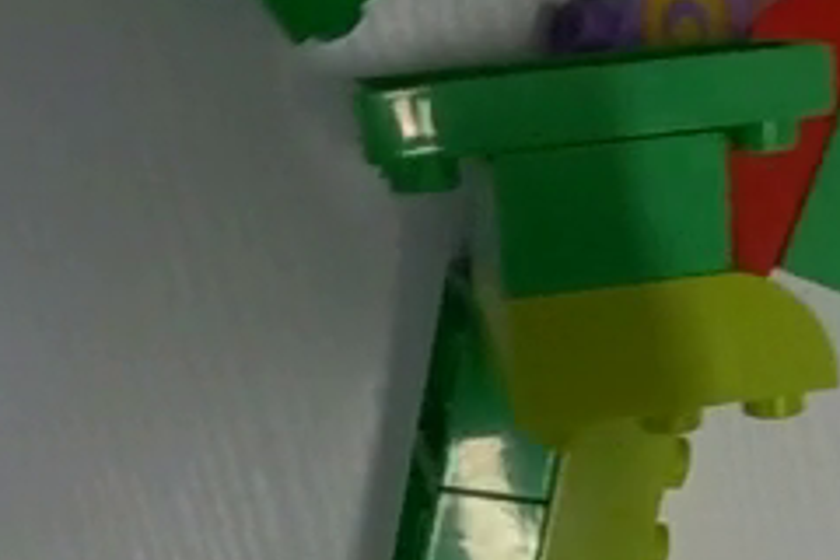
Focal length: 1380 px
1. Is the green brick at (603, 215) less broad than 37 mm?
yes
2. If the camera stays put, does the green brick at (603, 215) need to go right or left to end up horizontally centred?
left
